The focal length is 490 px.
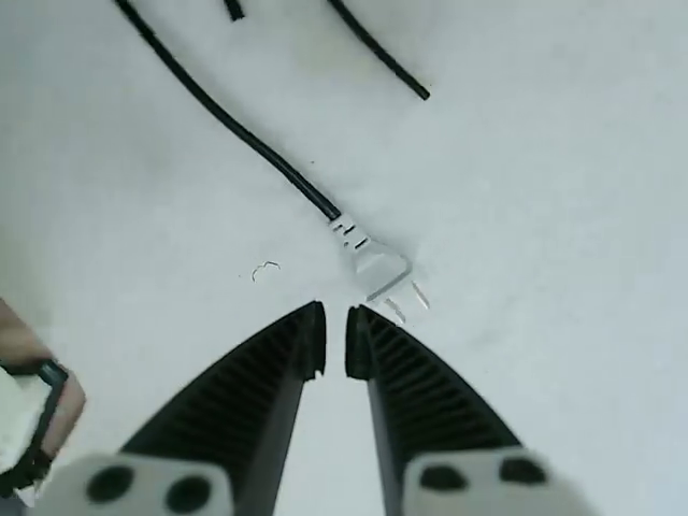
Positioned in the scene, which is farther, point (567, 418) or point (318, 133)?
point (567, 418)

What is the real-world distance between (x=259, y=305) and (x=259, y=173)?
2.33 inches

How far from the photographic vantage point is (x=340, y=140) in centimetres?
18.1

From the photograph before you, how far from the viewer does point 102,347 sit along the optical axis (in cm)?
21.7

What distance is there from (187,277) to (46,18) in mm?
103

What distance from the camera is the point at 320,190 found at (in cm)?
19.0

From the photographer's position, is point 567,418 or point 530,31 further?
point 567,418

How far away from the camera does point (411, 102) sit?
0.177 metres

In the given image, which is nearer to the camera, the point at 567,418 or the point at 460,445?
the point at 460,445

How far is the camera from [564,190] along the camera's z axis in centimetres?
19.6

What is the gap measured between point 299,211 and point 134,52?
0.079 meters

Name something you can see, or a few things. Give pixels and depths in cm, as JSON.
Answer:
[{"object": "loose two-prong plug", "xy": [378, 268], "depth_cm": 20.6}]

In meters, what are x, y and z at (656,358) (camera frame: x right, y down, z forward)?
(0.155, 0.052, 0.238)

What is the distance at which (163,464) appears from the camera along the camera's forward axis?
75 millimetres

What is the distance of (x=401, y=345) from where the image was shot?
112 mm

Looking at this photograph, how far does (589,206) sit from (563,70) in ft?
0.187

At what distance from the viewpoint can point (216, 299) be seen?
0.687 ft

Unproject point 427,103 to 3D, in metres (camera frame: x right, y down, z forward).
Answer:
(0.032, -0.054, 0.177)
